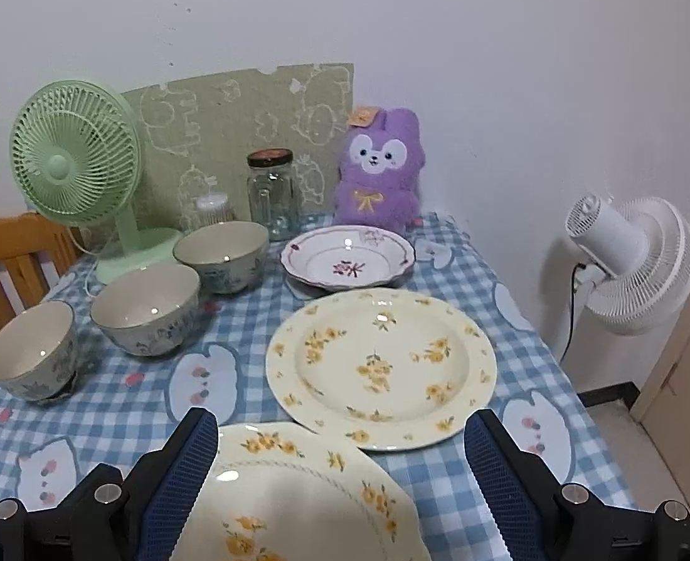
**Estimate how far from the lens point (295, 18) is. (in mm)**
519

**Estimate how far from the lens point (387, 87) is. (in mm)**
595

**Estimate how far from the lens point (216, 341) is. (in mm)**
404

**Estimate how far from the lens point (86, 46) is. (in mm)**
474

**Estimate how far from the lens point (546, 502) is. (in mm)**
66

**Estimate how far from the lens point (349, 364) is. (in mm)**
361

